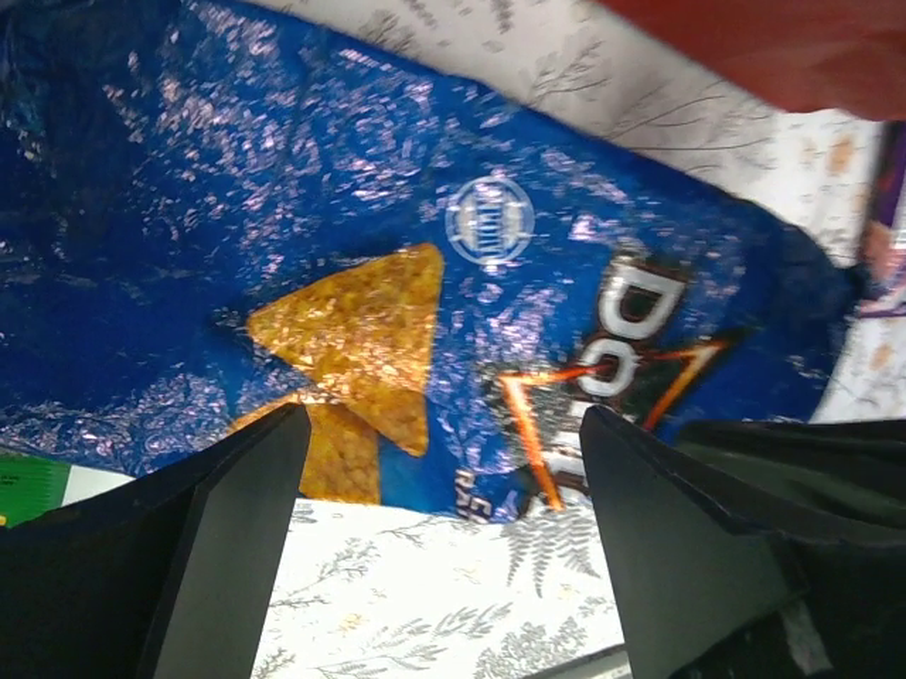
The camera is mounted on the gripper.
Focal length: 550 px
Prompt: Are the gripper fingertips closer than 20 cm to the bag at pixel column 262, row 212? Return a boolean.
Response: True

